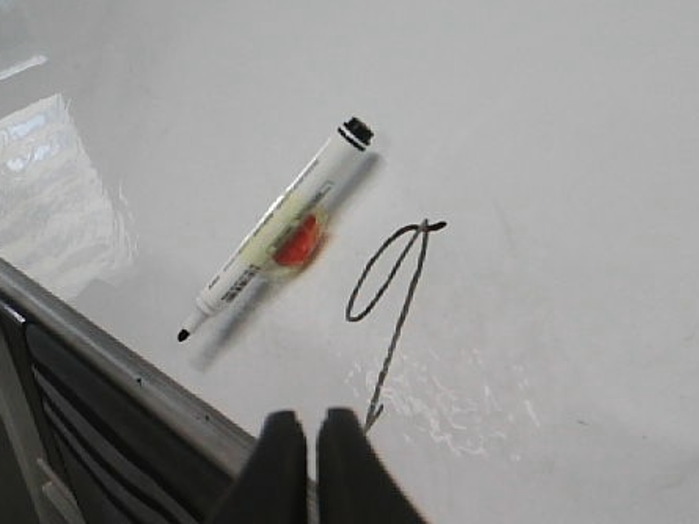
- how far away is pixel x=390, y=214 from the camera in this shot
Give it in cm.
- 34.0 centimetres.
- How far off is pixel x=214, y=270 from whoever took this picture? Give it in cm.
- 40.6 centimetres.
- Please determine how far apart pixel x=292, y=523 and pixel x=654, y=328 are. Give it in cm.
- 20.3 centimetres.
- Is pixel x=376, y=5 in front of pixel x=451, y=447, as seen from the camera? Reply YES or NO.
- NO.
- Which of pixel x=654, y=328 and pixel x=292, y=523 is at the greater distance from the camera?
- Pixel x=654, y=328.
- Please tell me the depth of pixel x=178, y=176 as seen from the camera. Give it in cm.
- 45.7 centimetres.
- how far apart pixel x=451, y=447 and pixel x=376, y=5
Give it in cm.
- 22.1 centimetres.
